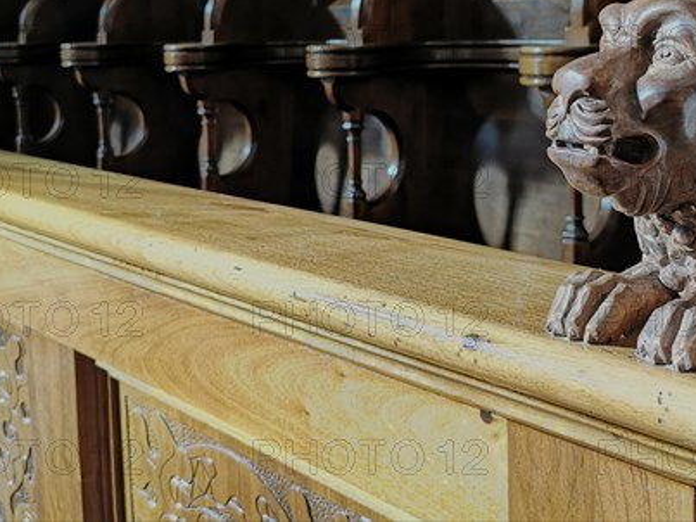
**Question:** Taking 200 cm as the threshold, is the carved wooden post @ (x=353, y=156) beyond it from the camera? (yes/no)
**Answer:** Yes

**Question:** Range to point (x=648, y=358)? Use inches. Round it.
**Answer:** 44 in

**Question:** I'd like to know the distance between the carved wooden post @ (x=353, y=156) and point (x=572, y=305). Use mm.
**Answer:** 1615 mm

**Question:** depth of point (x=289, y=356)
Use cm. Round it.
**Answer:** 141 cm

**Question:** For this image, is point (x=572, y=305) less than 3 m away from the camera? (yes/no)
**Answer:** Yes

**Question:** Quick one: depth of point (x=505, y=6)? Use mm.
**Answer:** 2928 mm

